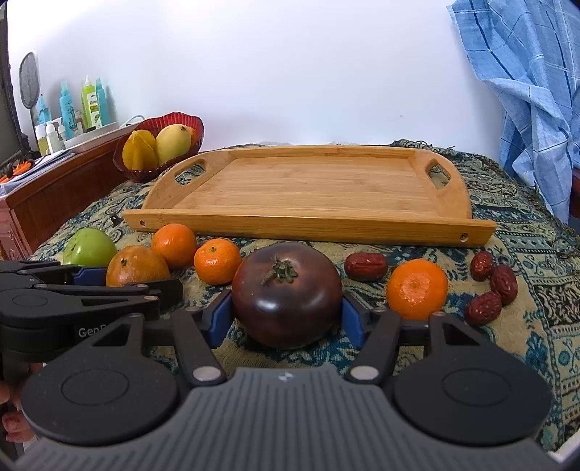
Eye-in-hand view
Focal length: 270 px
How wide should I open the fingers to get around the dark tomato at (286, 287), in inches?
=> 2.1 inches
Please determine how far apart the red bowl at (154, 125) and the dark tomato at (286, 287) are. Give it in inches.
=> 25.4 inches
